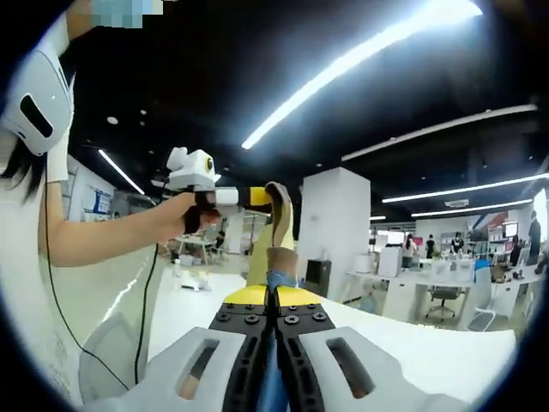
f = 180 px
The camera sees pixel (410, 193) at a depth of 13.0 ft.
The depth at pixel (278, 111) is 6.2 ft.
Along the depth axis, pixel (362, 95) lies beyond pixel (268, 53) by 1.1 ft.
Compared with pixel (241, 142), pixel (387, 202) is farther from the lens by 6.2 ft.
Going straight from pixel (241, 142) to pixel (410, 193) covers 14.9 ft.
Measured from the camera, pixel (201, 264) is 16.5 ft away.
